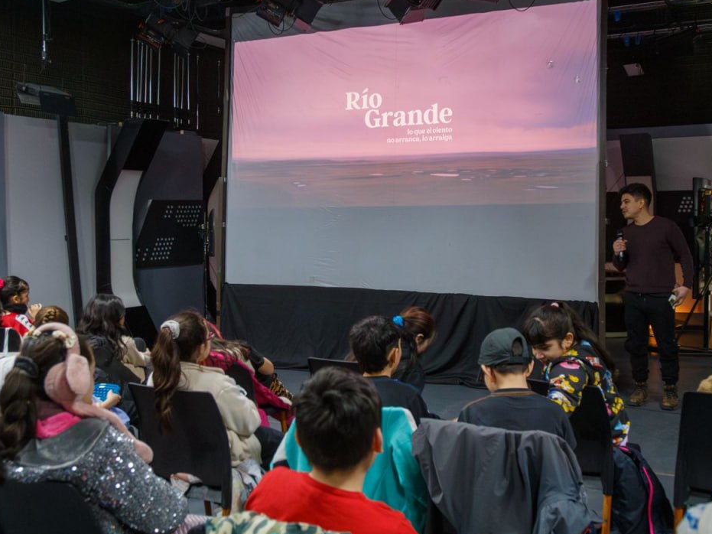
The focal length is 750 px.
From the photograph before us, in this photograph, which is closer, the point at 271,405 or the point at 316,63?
the point at 271,405

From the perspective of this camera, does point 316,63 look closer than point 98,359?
No

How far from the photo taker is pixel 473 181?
6437mm

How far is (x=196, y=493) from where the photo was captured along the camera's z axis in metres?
2.88

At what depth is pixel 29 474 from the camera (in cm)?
193

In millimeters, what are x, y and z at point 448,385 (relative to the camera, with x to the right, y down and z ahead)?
(786, 1007, 6479)

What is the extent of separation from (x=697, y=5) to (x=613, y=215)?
8.30 feet

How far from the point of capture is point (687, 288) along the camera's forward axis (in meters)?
5.41

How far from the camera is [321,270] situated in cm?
706

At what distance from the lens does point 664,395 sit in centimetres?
563

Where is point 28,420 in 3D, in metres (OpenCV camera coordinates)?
(-0.87, 0.41, 1.96)

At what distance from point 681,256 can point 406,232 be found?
2.25 m

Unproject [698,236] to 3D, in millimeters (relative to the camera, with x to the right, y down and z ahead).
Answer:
(3182, -292, 7157)

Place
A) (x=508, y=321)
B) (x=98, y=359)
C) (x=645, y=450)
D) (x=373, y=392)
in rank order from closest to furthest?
(x=373, y=392) < (x=98, y=359) < (x=645, y=450) < (x=508, y=321)

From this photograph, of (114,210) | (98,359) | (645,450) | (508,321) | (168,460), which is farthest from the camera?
(114,210)

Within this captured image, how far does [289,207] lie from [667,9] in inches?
187

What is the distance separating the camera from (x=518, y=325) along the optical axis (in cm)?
624

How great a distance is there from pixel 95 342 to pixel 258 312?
3831 mm

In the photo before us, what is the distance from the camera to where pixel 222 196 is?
7447mm

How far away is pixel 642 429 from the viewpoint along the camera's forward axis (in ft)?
16.8

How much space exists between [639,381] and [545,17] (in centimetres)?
295

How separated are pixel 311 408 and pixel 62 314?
7.37ft

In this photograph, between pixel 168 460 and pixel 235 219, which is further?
pixel 235 219
